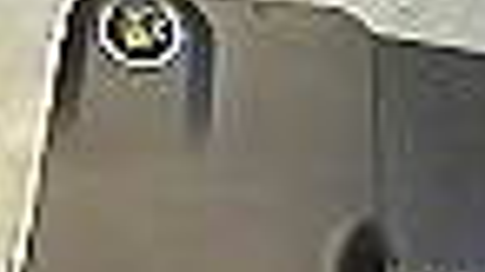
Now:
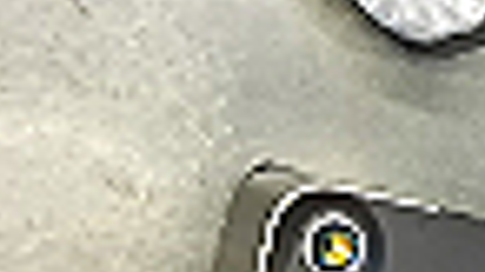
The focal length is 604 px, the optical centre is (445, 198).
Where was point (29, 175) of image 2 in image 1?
out of view
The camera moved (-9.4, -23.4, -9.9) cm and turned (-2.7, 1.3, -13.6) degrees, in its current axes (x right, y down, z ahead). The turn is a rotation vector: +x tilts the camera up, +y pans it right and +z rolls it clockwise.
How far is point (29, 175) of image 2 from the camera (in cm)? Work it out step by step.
In image 1: out of view, so can't triangulate
Depth ≈ 68.2 cm
